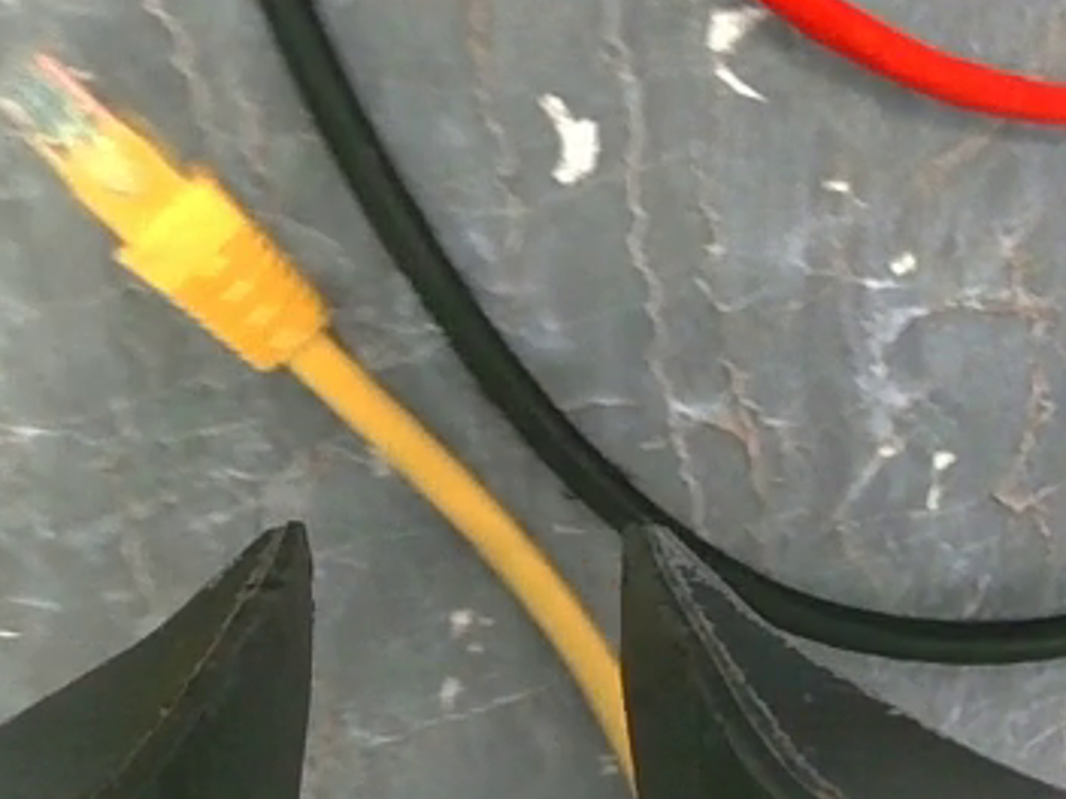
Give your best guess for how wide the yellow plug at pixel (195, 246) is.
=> About 1.2 cm.
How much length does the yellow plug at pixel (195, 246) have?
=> About 4.3 cm.
